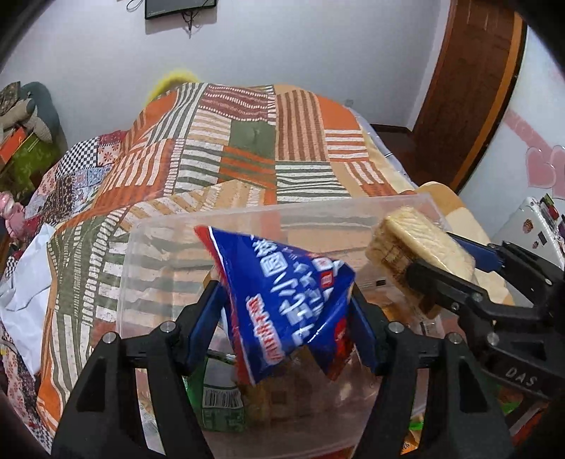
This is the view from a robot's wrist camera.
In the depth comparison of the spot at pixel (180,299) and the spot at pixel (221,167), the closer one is the spot at pixel (180,299).
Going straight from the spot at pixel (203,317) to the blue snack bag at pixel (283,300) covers 33 mm.
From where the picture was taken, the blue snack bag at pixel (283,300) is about 83 mm away.
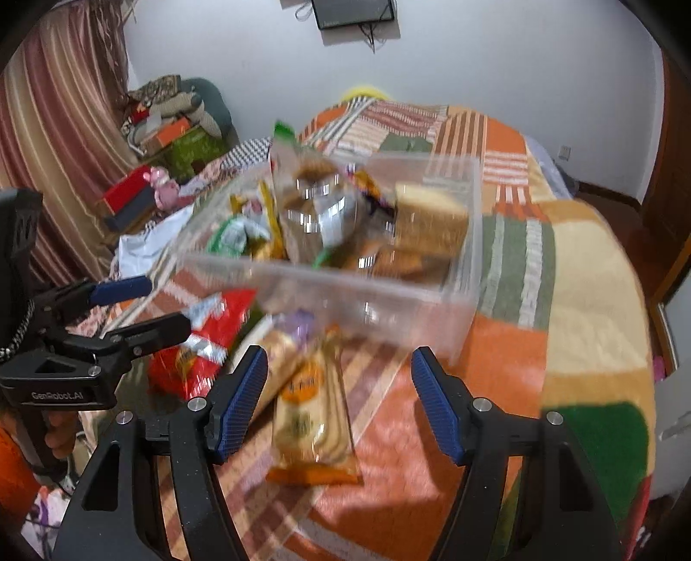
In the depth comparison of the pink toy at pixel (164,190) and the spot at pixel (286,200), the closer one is the spot at pixel (286,200).
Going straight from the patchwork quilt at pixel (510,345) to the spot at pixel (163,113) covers 1962 mm.
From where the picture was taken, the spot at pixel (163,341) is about 119 mm away.
